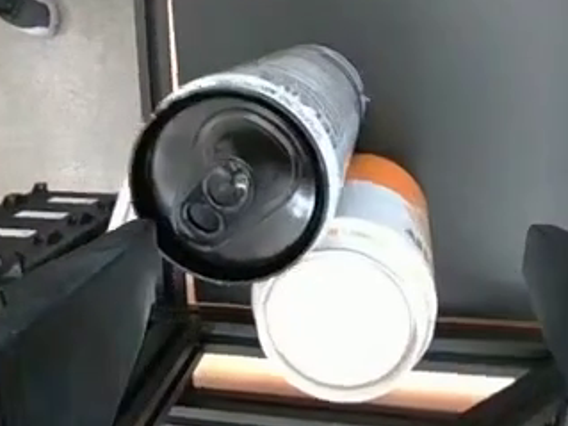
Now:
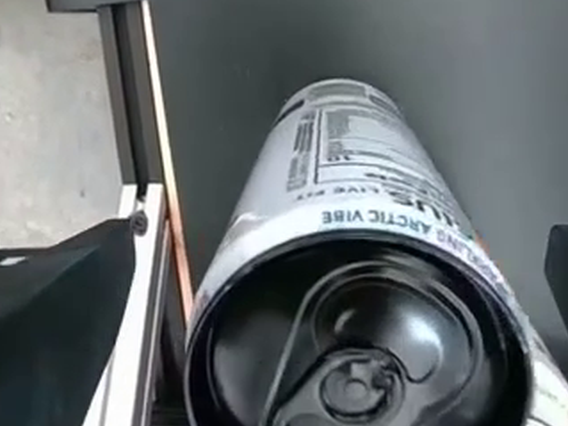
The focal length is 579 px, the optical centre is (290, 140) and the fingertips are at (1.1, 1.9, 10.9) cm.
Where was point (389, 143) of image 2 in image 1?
[300, 68]
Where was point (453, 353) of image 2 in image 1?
[285, 174]
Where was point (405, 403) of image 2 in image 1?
[260, 202]
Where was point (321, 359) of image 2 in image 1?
[211, 168]
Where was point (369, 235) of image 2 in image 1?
[242, 90]
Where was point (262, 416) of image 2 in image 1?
[175, 202]
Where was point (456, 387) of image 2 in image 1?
[287, 195]
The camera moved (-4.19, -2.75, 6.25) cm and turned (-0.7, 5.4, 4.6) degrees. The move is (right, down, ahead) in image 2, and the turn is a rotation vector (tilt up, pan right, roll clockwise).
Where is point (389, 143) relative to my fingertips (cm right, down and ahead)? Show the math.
Same point in image 1: (300, 68)
Lens distortion: small
Corrected for the turn = (300, 68) rotated by (0.7, -5.4, -4.6) degrees = (239, 62)
Shift in x = 239 - 389 = -150 px
Pixels from centre = 239 - 290 = -51 px
Depth = (focal length * move right - pixels from centre * move ahead) / shift = (579 * (-4.19) - (-51) * 6.25) / (-150) = (-2426.01 - (-318.75)) / (-150) = -2107.26 / (-150) = 14.0 cm
Right of the camera = (x - centre x) * depth / focal length = (389 - 290) * 14.0 / 579 = 2.4 cm
Down from the camera = (y - centre y) * depth / focal length = (143 - 140) * 14.0 / 579 = 0.1 cm
From the fingertips = (right, down, depth) - fingertips = (2.4, 0.1, 14.0) - (1.1, 1.9, 10.9) = (1.3, -1.8, 3.1) cm
Would the fingertips close on that exact spot? no
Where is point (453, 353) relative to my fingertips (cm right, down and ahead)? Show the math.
Same point in image 1: (285, 174)
Lens distortion: small
Corrected for the turn = (285, 174) rotated by (0.7, -5.4, -4.6) degrees = (233, 170)
Shift in x = 233 - 453 = -220 px
Pixels from centre = 233 - 290 = -57 px
Depth = (focal length * move right - pixels from centre * move ahead) / shift = (579 * (-4.19) - (-57) * 6.25) / (-220) = (-2426.01 - (-356.25)) / (-220) = -2069.76 / (-220) = 9.4 cm
Right of the camera = (x - centre x) * depth / focal length = (453 - 290) * 9.4 / 579 = 2.6 cm
Down from the camera = (y - centre y) * depth / focal length = (353 - 140) * 9.4 / 579 = 3.5 cm
From the fingertips = (right, down, depth) - fingertips = (2.6, 3.5, 9.4) - (1.1, 1.9, 10.9) = (1.5, 1.6, -1.5) cm
Would the fingertips close on that exact spot? yes
